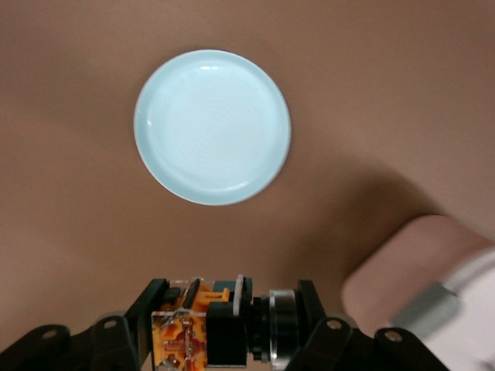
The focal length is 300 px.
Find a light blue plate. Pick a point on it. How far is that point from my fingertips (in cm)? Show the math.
Where the fingertips would meet: at (231, 302), depth ≈ 16.4 cm
Light blue plate: at (212, 120), depth ≈ 37.2 cm
Forward = object depth − fingertip depth = 37.2 − 16.4 = 20.8 cm
Right of the fingertips ≈ -3.6 cm
Down from the fingertips ≈ -14.7 cm
Straight-line distance = √(forward² + right² + down²) = √(20.8² + (-3.6)² + (-14.7)²) = 25.7 cm
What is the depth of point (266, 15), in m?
0.337
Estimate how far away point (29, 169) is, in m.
0.392
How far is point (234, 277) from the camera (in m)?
0.452
